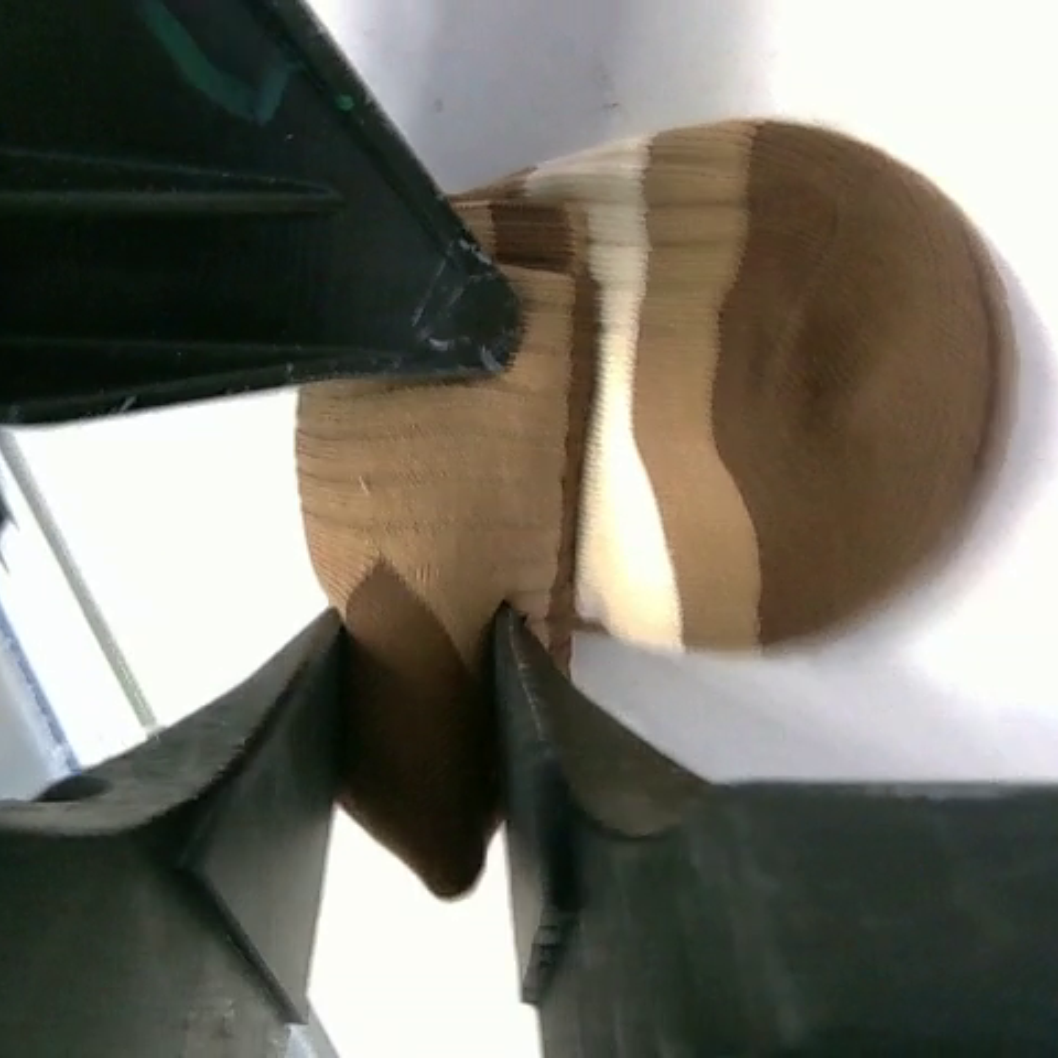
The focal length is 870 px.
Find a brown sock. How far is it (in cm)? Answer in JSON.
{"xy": [730, 435], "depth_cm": 12.5}
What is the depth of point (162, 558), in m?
0.26
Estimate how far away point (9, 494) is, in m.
0.32
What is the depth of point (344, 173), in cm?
10.7
